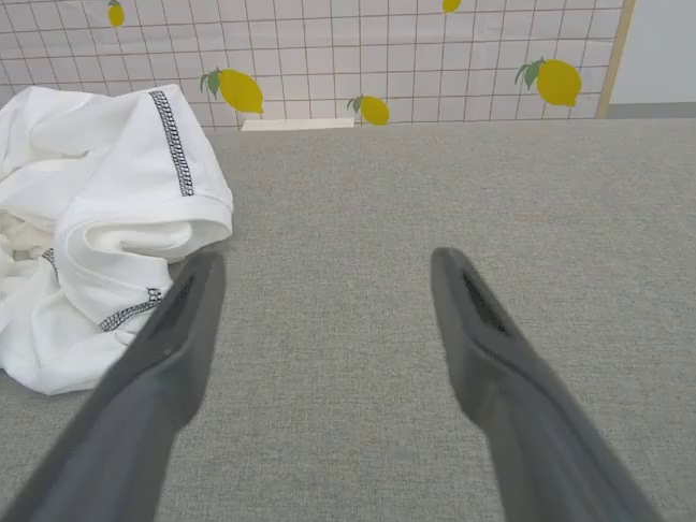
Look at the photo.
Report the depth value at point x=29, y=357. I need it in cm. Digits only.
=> 26.0
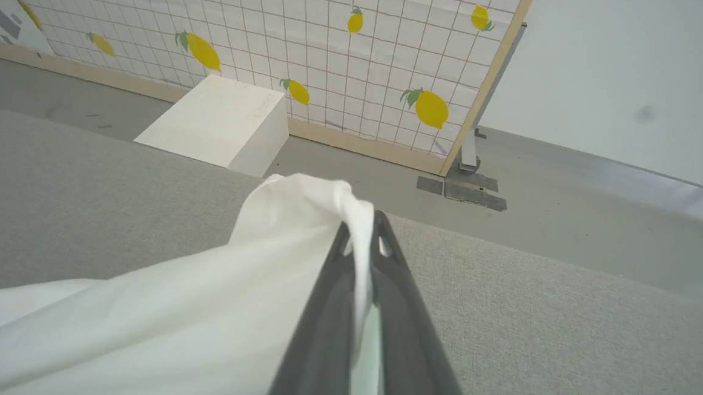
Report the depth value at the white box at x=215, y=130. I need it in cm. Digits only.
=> 66.4
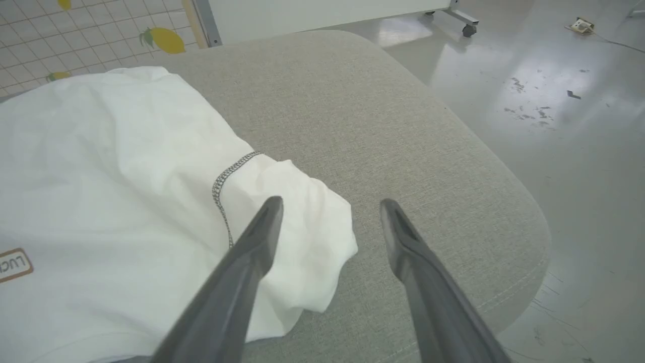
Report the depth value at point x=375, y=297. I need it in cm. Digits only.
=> 18.0
